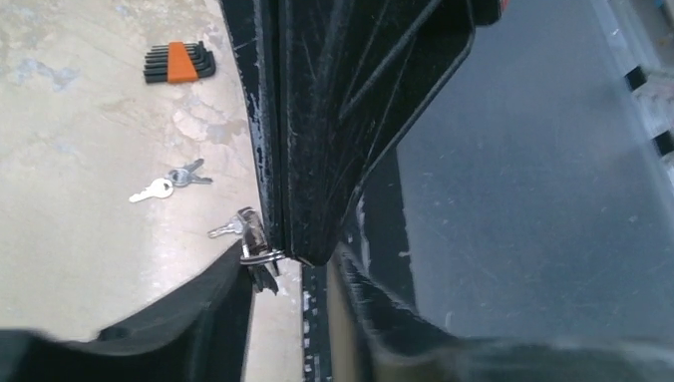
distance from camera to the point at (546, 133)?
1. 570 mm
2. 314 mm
1. 570 mm
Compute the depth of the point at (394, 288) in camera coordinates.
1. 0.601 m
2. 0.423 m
2. 0.423 m
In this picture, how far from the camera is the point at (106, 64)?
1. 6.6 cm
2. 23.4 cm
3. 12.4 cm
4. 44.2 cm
4. 44.2 cm
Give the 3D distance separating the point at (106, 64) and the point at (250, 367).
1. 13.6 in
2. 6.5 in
1. 13.6 in
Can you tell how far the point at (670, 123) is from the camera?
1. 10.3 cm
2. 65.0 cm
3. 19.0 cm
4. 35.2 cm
2. 65.0 cm
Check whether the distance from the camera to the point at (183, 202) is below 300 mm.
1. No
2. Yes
1. No
